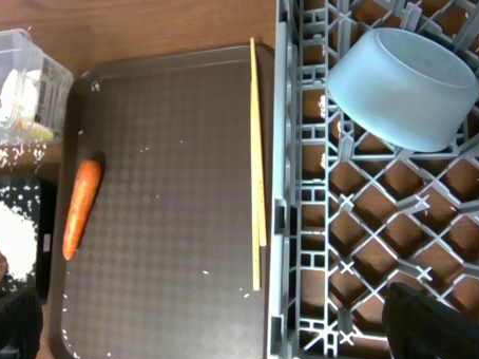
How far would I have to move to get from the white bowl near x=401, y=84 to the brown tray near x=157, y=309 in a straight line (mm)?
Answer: About 342 mm
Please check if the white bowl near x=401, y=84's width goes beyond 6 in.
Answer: No
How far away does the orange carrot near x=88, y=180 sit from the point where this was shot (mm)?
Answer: About 444 mm
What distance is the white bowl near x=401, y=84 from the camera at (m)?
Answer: About 0.245 m
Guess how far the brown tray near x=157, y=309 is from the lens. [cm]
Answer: About 41.1 cm
